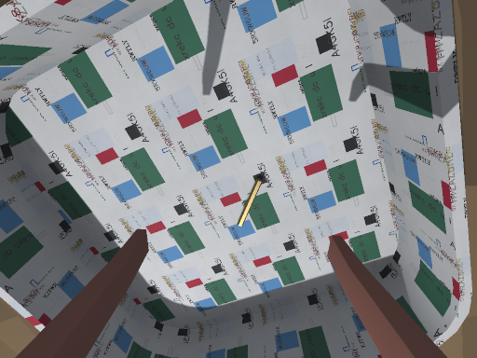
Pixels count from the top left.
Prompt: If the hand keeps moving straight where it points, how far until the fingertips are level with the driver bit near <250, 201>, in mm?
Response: 85mm

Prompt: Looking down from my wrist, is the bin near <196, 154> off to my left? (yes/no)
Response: yes

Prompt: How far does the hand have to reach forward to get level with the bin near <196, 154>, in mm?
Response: 88mm

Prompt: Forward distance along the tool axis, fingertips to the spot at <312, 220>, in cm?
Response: 9.0cm

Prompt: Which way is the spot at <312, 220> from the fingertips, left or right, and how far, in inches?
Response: right 2.6in

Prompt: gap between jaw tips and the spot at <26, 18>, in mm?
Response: 132mm

